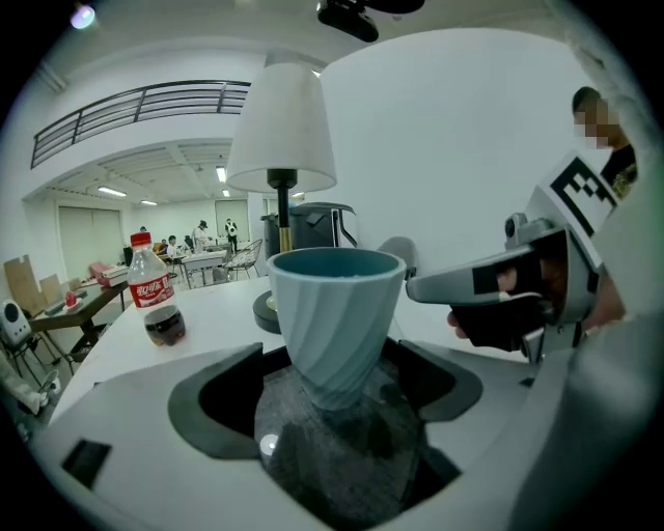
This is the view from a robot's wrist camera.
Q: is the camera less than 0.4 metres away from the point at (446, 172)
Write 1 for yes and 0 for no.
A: 0
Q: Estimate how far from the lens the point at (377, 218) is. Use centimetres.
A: That's 148.4 centimetres.
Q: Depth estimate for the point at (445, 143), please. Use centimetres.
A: Somewhere near 83.1 centimetres.
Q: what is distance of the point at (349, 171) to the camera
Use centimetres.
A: The point at (349, 171) sits about 167.9 centimetres away.
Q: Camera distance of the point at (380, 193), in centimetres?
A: 140.2 centimetres from the camera.
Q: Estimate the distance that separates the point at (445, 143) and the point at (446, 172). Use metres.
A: Estimated: 0.235 metres.
